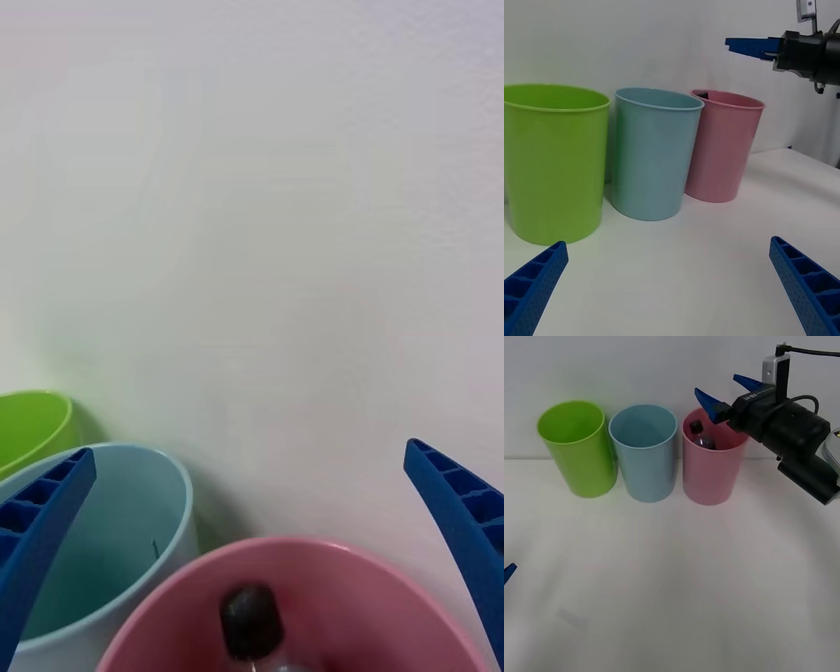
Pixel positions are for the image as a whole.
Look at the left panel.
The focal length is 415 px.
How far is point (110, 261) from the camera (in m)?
0.313
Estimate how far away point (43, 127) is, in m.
0.304
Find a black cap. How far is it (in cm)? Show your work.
Location: (250, 619)
Edge pixels: (223, 630), (280, 616)
Apparent size = sqrt((280 - 223)^2 + (630 - 616)^2) = 59 px
True size: about 3.4 cm
Distance = focal length * true size / apparent size = 415 * 3.4 / 59 = 23.9 cm
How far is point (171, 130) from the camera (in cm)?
23.4
